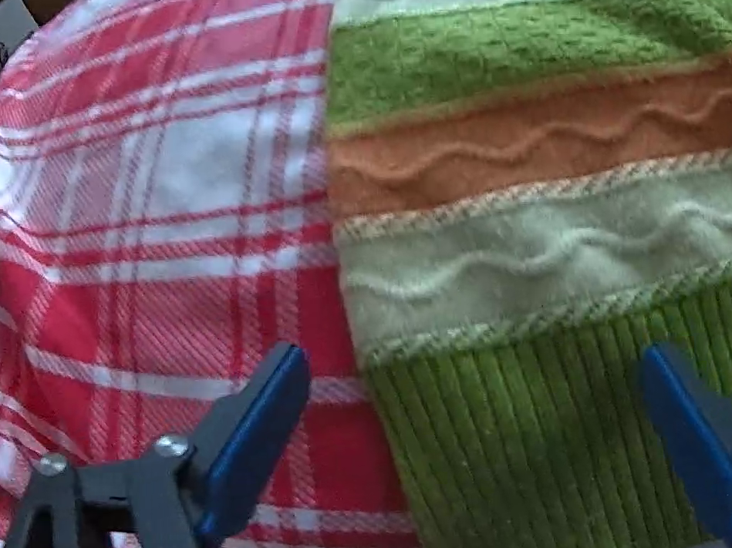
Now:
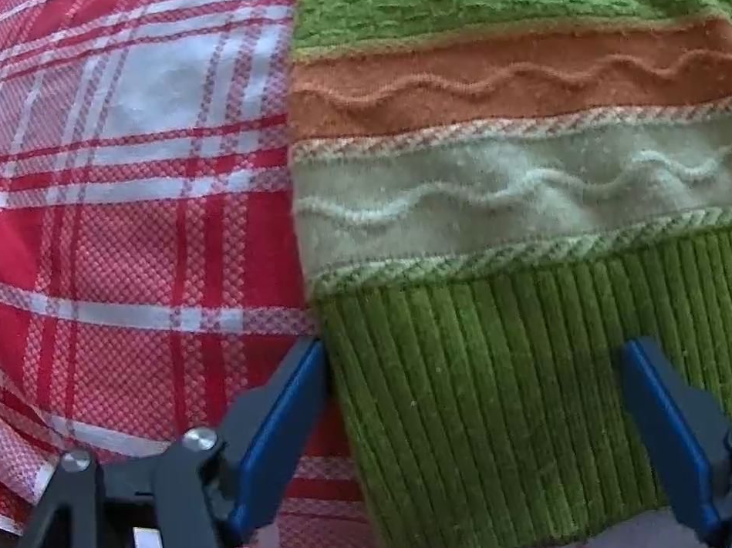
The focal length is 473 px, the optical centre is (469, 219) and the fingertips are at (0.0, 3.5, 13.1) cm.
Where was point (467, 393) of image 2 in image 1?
[516, 450]
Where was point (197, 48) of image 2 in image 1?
[234, 124]
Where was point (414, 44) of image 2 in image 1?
[446, 111]
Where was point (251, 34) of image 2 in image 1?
[286, 108]
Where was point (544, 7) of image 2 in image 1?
[570, 61]
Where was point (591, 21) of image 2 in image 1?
[618, 71]
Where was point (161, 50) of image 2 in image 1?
[198, 127]
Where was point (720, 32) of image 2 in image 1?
out of view
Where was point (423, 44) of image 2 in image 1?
[455, 111]
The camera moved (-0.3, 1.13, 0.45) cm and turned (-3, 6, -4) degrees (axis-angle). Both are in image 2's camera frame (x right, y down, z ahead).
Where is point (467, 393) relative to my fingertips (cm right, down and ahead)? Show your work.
Same point in image 1: (516, 450)
Lens distortion: too large to triangulate
Estimated depth ≈ 10.5 cm
Right of the camera = (x − centre x) × depth / focal length = (467 − 469) × 10.5 / 473 = 0.0 cm
Down from the camera = (y − centre y) × depth / focal length = (393 − 219) × 10.5 / 473 = 3.9 cm
Offset = (right, down, depth) − fingertips = (0.0, 3.9, 10.5) − (0.0, 3.5, 13.1) = (0.0, 0.4, -2.6) cm
Would the fingertips close on that exact spot? maybe
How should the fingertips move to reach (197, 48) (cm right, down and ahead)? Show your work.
Same point in image 1: (234, 124)
Lens distortion: too large to triangulate
Estimated depth ≈ 14.4 cm
Right of the camera ≈ -10.0 cm
Down from the camera ≈ -6.3 cm
Offset = (right, down, depth) − fingertips = (-10.0, -6.3, 14.4) − (0.0, 3.5, 13.1) = (-10.0, -9.8, 1.3) cm
Would the fingertips close on that exact spot? no
